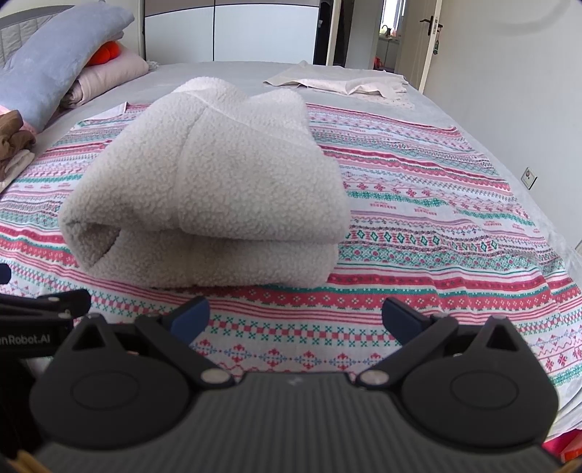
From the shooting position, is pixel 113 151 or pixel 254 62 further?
pixel 254 62

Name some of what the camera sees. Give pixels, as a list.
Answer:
- wall socket [528,177]

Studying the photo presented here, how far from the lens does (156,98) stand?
28.94 inches

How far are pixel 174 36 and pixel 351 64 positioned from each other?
2.472 m

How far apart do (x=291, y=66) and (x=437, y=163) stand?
3.511 feet

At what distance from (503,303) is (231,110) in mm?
396

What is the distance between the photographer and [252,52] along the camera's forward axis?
1870mm

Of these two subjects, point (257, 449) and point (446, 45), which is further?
point (446, 45)

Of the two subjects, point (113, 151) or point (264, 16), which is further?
point (264, 16)

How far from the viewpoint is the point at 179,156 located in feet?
0.659

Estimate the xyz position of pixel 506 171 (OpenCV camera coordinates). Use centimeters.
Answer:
(53.2, -16.4, 51.6)

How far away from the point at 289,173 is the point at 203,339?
0.158 m

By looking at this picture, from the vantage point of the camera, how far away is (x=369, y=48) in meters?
3.083

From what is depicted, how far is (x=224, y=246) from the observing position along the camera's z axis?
0.232 metres

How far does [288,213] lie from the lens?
0.648ft

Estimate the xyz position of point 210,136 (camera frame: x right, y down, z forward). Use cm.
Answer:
(-7.6, -9.1, 22.6)

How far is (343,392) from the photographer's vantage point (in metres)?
0.053

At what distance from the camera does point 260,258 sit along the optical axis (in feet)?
0.770
